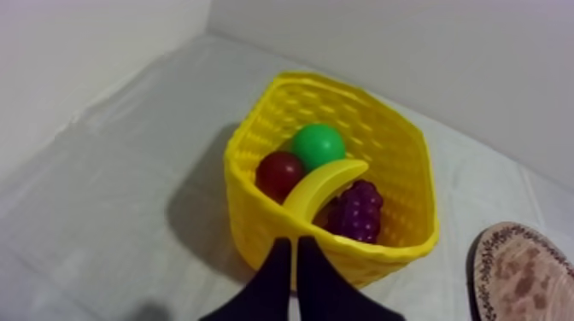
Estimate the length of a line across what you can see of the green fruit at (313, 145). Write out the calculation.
Actual size ≈ 5.8 cm
Edge pixels: (294, 154), (340, 135)
Size in pixels = √((340 - 294)² + (154 - 135)²) = 50 px
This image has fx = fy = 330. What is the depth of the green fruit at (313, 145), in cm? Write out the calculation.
Distance = focal length × actual size / size in pixels = 330 × 5.8 / 50 = 38.3 cm
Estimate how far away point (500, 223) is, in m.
0.41
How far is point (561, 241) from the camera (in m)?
0.41
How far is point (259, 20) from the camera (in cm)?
63.5
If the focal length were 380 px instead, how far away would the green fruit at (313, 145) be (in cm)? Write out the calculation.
Distance = focal length × actual size / size in pixels = 380 × 5.8 / 50 = 44.1 cm
